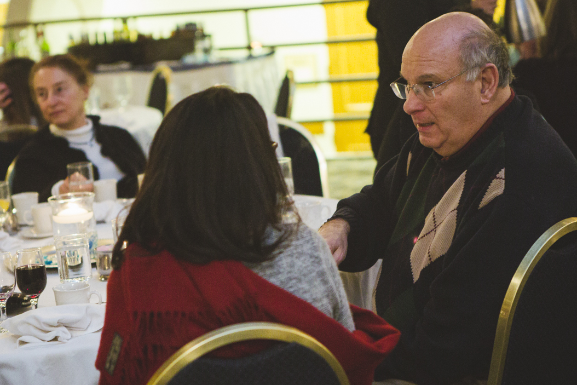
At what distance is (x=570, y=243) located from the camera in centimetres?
140

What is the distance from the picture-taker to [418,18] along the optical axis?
278 cm

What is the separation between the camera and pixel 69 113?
3037 millimetres

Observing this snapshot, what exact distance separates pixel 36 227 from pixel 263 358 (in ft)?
4.60

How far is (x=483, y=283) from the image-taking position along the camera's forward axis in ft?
4.76

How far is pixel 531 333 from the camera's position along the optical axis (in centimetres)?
135

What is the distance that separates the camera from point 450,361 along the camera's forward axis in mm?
1446

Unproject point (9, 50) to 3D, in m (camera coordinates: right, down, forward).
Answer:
(-2.56, -1.31, 6.83)

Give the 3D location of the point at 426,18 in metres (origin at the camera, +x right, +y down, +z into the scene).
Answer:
(0.50, -0.63, 2.79)

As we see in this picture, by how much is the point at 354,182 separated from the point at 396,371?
174 inches

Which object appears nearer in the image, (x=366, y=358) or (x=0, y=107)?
(x=366, y=358)

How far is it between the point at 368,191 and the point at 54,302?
2.84ft

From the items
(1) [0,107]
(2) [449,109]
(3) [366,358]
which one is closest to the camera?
(3) [366,358]

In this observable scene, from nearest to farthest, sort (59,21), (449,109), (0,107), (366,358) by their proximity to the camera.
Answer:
(366,358)
(449,109)
(0,107)
(59,21)

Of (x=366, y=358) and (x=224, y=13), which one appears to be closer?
(x=366, y=358)

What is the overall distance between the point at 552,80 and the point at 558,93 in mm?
57

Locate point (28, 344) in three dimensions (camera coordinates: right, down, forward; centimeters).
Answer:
(-51, 30, 144)

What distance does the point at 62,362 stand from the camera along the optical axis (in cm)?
141

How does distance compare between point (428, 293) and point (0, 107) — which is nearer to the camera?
point (428, 293)

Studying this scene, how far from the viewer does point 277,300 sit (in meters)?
1.11

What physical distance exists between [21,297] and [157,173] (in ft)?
2.34

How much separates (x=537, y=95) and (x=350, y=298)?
1376mm

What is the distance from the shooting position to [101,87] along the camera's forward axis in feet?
19.6
